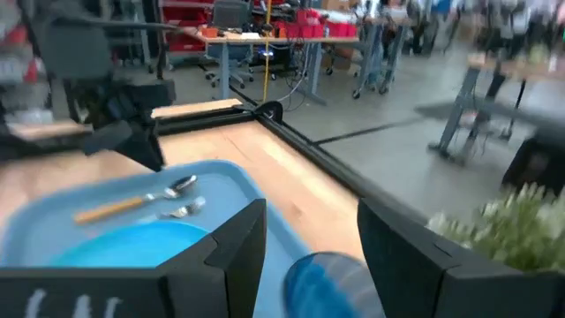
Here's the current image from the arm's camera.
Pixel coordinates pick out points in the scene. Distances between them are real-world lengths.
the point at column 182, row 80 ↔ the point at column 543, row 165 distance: 3.62m
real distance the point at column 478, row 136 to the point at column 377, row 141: 1.04m
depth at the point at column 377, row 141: 2.68m
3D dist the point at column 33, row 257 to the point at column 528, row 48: 2.79m
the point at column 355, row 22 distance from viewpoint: 3.16m
